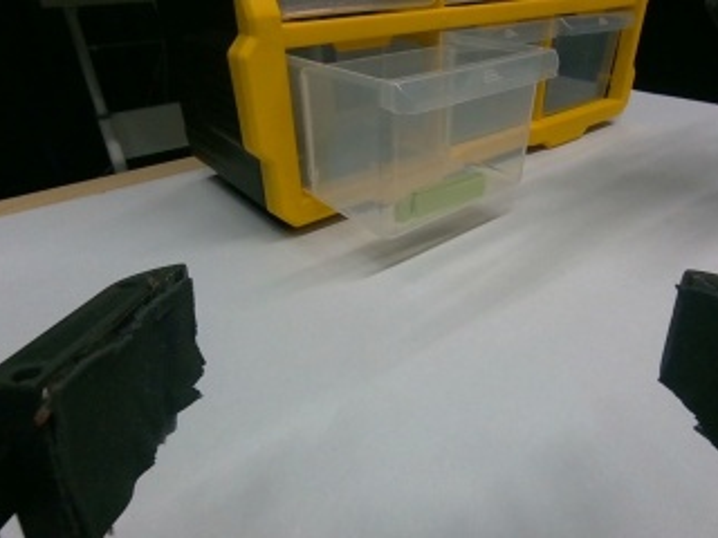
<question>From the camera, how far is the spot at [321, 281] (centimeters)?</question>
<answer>26.6 cm.</answer>
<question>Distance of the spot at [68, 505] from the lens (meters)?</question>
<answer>0.063 m.</answer>
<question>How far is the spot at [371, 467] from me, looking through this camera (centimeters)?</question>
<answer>16.6 cm.</answer>
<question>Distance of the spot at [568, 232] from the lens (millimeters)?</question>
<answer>297 mm.</answer>
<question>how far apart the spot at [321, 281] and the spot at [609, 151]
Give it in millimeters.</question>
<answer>304 mm.</answer>
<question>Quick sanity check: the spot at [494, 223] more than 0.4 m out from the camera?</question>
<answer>No.</answer>
